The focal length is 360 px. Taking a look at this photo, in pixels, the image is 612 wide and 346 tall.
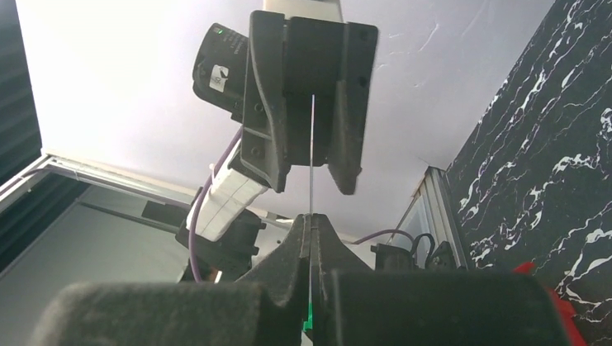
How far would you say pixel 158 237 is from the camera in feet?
12.258

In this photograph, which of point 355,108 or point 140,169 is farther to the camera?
point 140,169

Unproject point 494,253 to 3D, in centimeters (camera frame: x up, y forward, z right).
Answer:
(-11.8, 51.0, 27.4)

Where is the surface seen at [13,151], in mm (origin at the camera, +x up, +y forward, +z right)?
(187, 3169, -2547)

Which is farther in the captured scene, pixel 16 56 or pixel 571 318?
pixel 16 56

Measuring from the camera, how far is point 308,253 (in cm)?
9.8

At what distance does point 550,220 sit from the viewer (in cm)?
42.3

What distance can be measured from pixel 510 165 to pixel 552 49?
0.593ft

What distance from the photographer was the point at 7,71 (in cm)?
292.6

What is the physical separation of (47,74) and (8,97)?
2.906 meters

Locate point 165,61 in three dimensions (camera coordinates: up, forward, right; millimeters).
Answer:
(232, 752, -292)

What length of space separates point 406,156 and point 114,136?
0.703 metres

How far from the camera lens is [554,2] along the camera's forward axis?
0.541 metres

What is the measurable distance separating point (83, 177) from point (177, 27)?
48.6 centimetres

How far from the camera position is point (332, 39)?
0.237 metres

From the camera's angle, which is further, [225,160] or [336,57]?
[225,160]

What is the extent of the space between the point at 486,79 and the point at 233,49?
571 mm

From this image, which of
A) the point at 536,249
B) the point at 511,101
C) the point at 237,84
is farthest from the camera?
the point at 511,101

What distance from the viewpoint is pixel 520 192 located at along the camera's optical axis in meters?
0.492

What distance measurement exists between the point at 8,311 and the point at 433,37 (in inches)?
155.91

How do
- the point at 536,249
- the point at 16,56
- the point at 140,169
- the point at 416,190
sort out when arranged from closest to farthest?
the point at 536,249 < the point at 416,190 < the point at 140,169 < the point at 16,56

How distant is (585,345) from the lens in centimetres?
33.1

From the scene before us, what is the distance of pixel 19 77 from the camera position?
3038 mm
